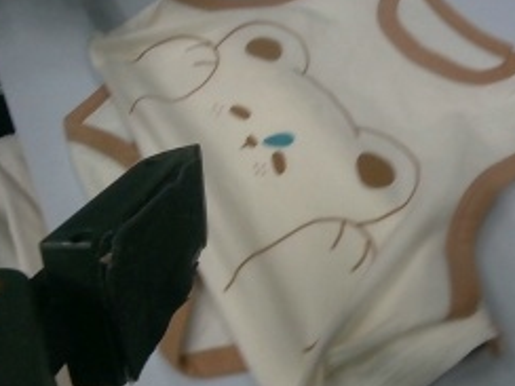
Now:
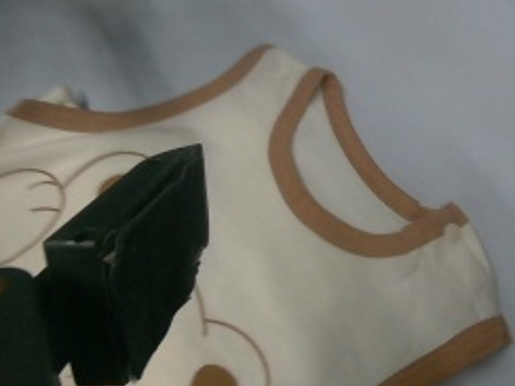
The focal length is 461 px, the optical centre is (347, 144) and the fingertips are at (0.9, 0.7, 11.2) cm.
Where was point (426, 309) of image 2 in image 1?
out of view
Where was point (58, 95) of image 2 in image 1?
out of view
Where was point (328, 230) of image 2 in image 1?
[439, 69]
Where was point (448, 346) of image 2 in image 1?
out of view
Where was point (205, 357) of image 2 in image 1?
[362, 148]
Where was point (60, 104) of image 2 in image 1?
out of view
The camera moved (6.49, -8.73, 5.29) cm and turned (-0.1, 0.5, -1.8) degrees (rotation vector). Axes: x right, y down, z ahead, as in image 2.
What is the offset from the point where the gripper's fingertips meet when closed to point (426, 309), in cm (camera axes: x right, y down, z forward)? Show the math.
Match in image 1: out of view, so can't triangulate
Depth ≈ 20.3 cm
Right of the camera = (x − centre x) × depth / focal length = (426 − 347) × 20.3 / 461 = 3.5 cm
Down from the camera = (y − centre y) × depth / focal length = (309 − 144) × 20.3 / 461 = 7.3 cm
From the fingertips = (right, down, depth) − fingertips = (3.5, 7.3, 20.3) − (0.9, 0.7, 11.2) = (2.6, 6.6, 9.1) cm
Would the fingertips close on that exact spot? no
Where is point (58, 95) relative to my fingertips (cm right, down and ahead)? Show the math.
Match in image 1: out of view, so can't triangulate
Depth ≈ 26.8 cm
Right of the camera ≈ -17.0 cm
Down from the camera ≈ -2.9 cm
From the fingertips = (right, down, depth) − fingertips = (-17.0, -2.9, 26.8) − (0.9, 0.7, 11.2) = (-17.9, -3.6, 15.6) cm
Would the fingertips close on that exact spot? no
